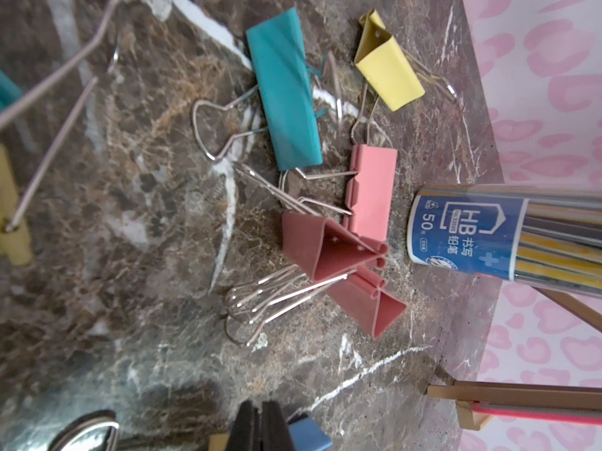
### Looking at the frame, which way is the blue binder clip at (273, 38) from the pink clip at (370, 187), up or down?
Up.

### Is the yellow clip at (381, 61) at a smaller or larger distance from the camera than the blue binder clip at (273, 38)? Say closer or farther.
Farther.

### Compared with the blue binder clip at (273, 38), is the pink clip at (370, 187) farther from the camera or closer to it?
Farther.

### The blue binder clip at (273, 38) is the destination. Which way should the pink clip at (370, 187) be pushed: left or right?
Left.

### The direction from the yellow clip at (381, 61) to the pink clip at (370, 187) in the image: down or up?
Down.

